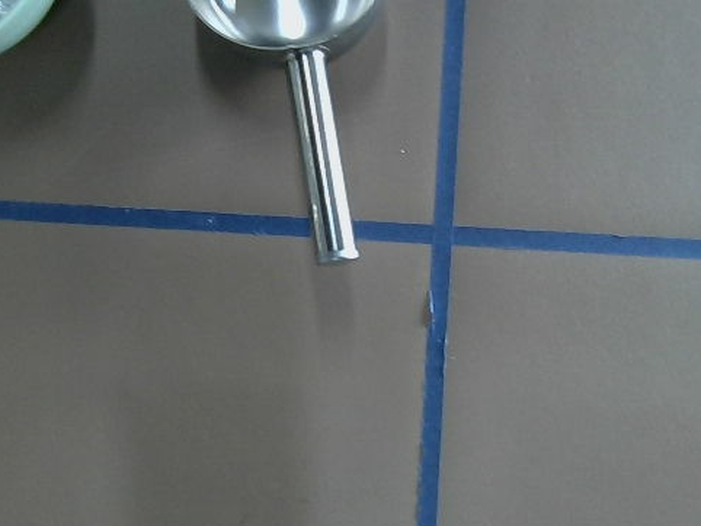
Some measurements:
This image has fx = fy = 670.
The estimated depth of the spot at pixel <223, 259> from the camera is 343 millimeters.
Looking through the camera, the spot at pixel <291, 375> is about 342 millimeters away.
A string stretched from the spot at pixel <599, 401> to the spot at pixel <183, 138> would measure 249 millimeters.
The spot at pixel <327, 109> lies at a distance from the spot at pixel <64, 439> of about 214 millimeters.
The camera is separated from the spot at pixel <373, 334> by 342 millimeters.
